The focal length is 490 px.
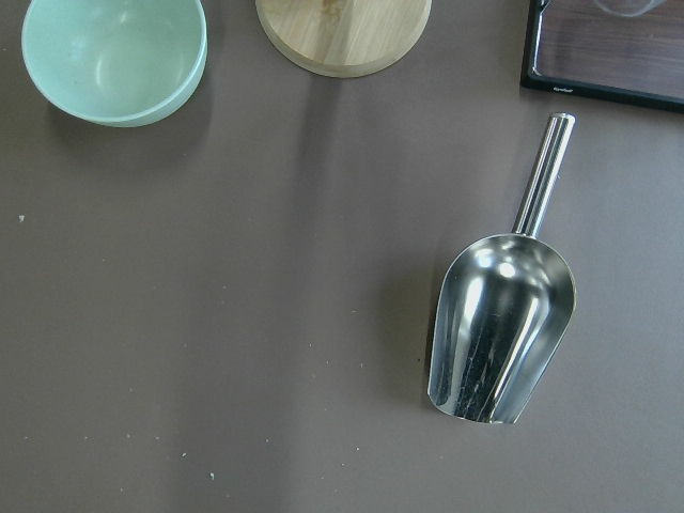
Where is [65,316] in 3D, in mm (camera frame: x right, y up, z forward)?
(-220, -49, 391)

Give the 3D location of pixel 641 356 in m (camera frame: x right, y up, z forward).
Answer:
(0.239, -0.081, 0.395)

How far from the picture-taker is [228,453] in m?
0.38

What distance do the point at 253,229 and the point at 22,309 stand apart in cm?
19.3

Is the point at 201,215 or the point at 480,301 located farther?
the point at 201,215

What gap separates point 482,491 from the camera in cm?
38.1

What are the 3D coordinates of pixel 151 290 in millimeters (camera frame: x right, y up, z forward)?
(-153, -28, 395)

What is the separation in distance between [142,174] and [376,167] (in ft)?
0.63

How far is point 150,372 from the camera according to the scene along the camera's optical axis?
387 millimetres

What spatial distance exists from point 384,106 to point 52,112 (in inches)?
10.90

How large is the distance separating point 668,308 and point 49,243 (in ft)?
1.65

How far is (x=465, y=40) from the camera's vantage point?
1.393 feet

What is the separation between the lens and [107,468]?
37.8 cm

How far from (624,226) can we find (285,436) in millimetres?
323

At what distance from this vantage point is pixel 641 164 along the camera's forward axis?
41.3 centimetres

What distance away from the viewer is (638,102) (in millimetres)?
414

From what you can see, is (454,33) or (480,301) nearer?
(480,301)

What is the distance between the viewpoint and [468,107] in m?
0.42

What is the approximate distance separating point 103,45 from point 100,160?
3.68 inches

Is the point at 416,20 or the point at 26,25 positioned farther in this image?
the point at 416,20

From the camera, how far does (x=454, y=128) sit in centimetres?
41.5
